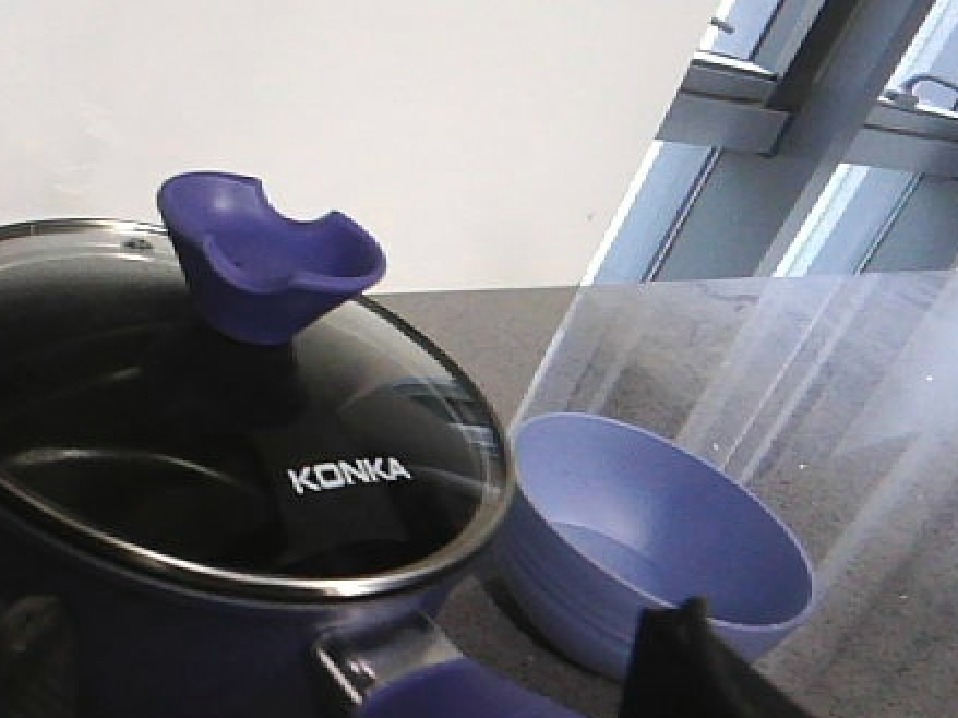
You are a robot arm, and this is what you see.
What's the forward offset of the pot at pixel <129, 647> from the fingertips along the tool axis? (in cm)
Close to 10.1 centimeters.

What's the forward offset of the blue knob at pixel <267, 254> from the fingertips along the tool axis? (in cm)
Close to 17.2 centimeters.

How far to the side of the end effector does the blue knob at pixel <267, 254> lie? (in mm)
Roughly 21 millimeters left for the blue knob at pixel <267, 254>.

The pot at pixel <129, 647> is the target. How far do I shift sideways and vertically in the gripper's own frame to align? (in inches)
The sideways and vertical offset from the gripper's axis to the pot at pixel <129, 647> is 1.9 inches left and 2.6 inches down.

